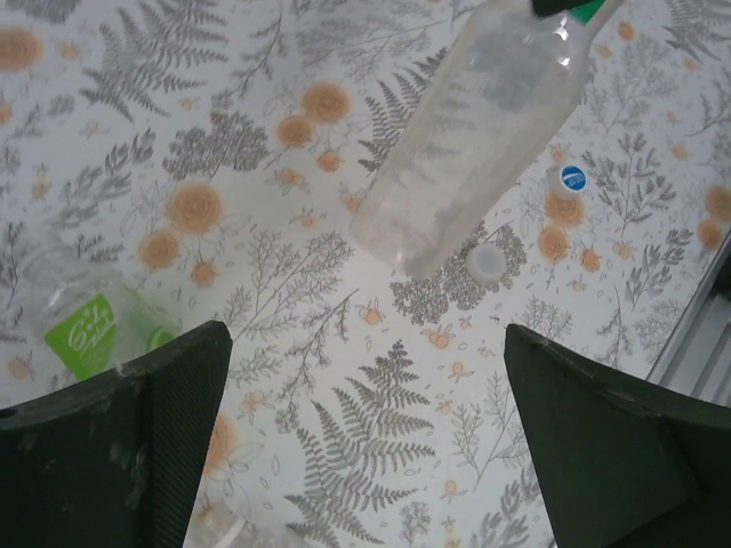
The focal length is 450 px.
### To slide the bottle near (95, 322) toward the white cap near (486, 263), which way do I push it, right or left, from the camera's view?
right

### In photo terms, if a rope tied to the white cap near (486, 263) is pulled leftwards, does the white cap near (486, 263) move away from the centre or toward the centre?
toward the centre

